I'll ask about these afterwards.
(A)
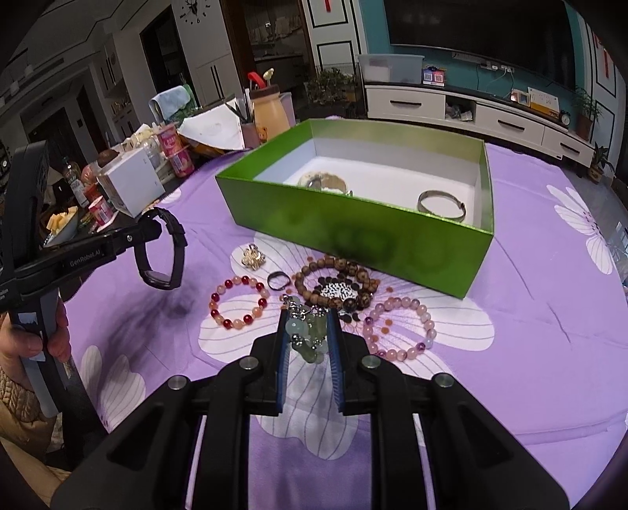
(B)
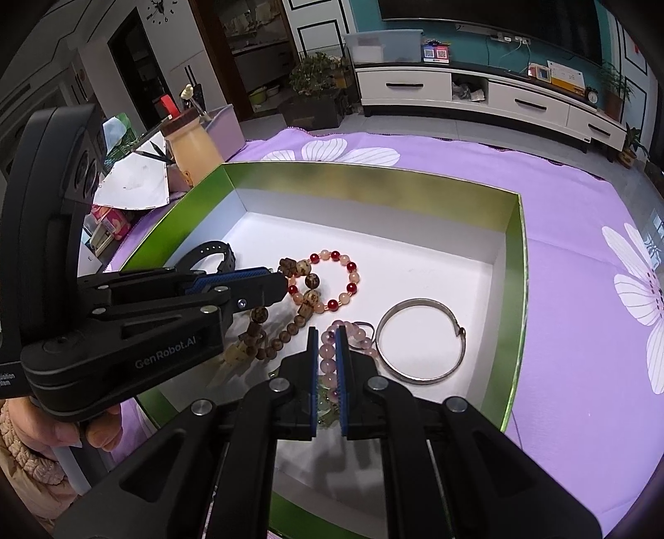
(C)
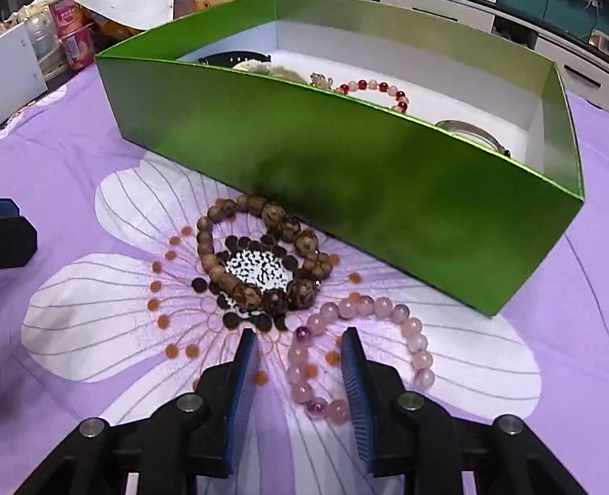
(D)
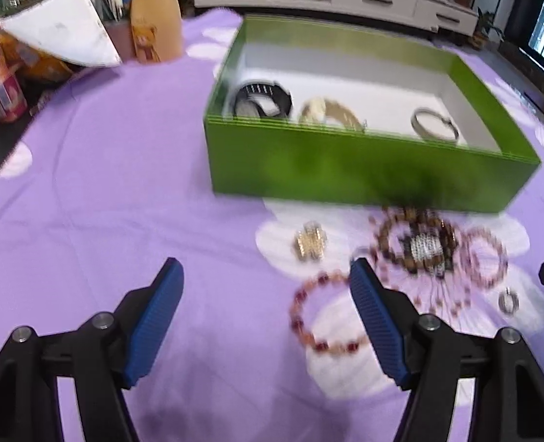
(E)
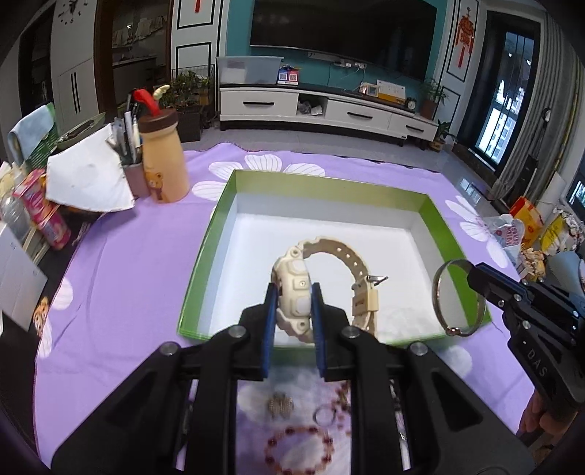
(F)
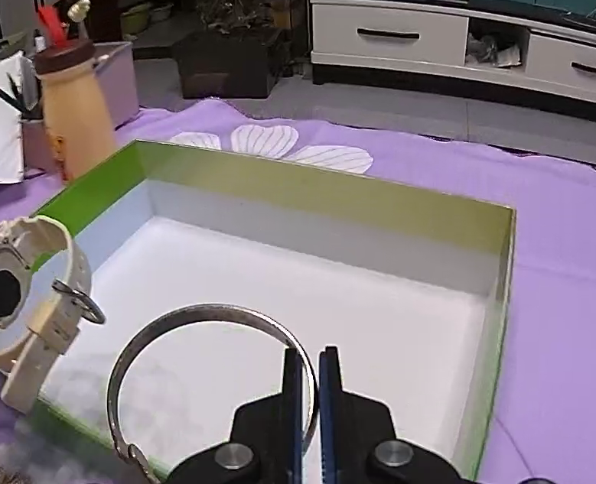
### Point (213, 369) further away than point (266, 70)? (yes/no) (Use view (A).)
no

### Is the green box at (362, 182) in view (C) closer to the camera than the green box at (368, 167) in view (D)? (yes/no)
yes

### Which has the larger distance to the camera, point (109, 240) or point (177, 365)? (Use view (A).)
point (177, 365)

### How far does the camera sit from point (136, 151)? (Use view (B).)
around 27 centimeters

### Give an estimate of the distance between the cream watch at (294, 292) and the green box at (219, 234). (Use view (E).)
around 15 centimeters

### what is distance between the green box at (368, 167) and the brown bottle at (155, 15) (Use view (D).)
around 32 centimeters

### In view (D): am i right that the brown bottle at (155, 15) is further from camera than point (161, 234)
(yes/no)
yes

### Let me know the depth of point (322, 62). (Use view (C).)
around 30 centimeters

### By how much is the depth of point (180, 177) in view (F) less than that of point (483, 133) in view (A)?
91 centimeters

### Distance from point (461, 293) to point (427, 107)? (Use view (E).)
around 239 centimeters

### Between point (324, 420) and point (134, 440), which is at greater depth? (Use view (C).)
point (324, 420)

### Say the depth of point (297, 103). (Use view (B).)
around 142 centimeters

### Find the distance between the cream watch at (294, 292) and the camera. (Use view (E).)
around 10 centimeters

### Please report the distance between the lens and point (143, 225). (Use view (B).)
around 36 centimeters

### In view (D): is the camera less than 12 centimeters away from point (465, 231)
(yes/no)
no

